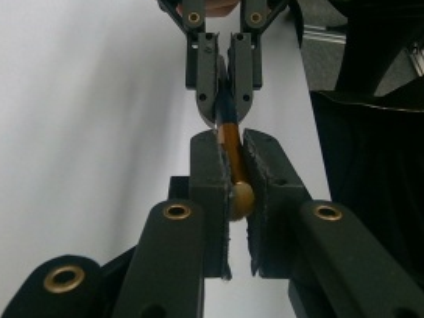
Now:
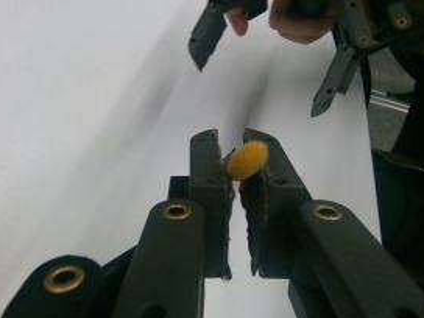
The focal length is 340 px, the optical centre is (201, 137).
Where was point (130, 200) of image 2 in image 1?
[53, 209]
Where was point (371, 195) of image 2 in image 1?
[316, 146]
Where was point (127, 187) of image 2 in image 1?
[47, 195]
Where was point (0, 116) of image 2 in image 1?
out of view
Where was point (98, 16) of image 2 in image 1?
out of view
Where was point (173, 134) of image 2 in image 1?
[94, 122]
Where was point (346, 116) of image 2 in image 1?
[281, 64]
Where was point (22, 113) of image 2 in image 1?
out of view
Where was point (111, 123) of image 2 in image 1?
[18, 123]
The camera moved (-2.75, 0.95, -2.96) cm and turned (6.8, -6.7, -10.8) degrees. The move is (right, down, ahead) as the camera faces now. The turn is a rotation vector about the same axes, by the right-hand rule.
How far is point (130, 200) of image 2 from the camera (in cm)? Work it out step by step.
Same point in image 1: (53, 209)
Lens distortion: small
With the camera's turn undone = (53, 209) rotated by (-6.8, 6.7, 10.8) degrees = (81, 223)
Parallax in x = 81 - 130 = -49 px
Pixels from centre = 81 - 201 = -120 px
Depth = (focal length * move right - pixels from centre * move ahead) / parallax = (340 * (-2.75) - (-120) * (-2.96)) / (-49) = (-935 - 355.2) / (-49) = -1290.2 / (-49) = 26.3 cm
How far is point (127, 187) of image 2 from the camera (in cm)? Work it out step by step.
Same point in image 1: (47, 195)
Lens distortion: small
With the camera's turn undone = (47, 195) rotated by (-6.8, 6.7, 10.8) degrees = (78, 208)
Parallax in x = 78 - 127 = -49 px
Pixels from centre = 78 - 201 = -123 px
Depth = (focal length * move right - pixels from centre * move ahead) / parallax = (340 * (-2.75) - (-123) * (-2.96)) / (-49) = (-935 - 364.08) / (-49) = -1299.08 / (-49) = 26.5 cm
